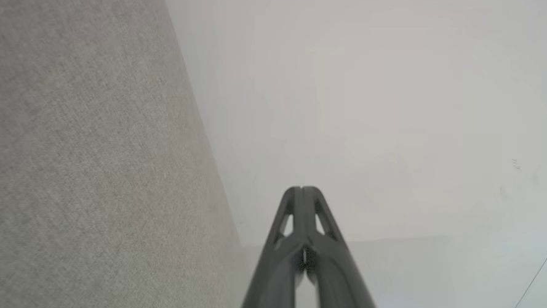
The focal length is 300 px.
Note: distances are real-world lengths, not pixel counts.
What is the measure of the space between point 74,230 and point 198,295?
0.708ft

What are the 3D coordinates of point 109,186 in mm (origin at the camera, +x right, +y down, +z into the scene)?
(-117, 23, 231)

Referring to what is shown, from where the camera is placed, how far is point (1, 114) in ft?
0.517

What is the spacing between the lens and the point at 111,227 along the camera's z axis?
23.0 centimetres

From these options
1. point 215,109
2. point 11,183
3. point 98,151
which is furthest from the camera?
point 215,109

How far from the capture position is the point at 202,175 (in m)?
0.417

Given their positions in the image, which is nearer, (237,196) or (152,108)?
(152,108)

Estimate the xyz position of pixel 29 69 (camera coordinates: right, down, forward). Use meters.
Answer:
(-0.132, -0.046, 0.174)

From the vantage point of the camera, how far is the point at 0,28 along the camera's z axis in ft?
0.524

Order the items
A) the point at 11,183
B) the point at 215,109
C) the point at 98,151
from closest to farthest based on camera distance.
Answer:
the point at 11,183, the point at 98,151, the point at 215,109

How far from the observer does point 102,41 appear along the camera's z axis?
9.26 inches

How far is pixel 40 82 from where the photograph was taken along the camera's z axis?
181 mm

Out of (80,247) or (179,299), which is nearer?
(80,247)

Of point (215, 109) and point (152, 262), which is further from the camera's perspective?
point (215, 109)

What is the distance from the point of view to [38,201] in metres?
0.175

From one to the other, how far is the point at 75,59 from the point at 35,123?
55mm

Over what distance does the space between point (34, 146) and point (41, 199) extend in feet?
0.096

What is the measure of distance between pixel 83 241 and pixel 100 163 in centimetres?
5.3

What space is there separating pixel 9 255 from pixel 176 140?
0.202m

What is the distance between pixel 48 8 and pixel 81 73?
1.62 inches

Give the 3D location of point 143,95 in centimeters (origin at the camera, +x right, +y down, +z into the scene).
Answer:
(-11.7, -5.3, 28.5)

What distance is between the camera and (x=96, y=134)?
22.2 cm

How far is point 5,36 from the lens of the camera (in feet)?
0.532
